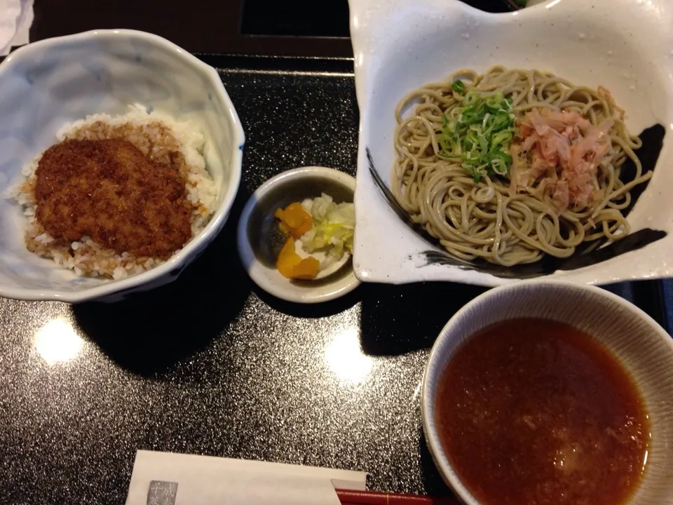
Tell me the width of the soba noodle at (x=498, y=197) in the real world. roughly 16.8cm
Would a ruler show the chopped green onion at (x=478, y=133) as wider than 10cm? no
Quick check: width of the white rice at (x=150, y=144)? roughly 13.4cm
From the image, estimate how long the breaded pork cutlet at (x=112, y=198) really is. roughly 10.2cm
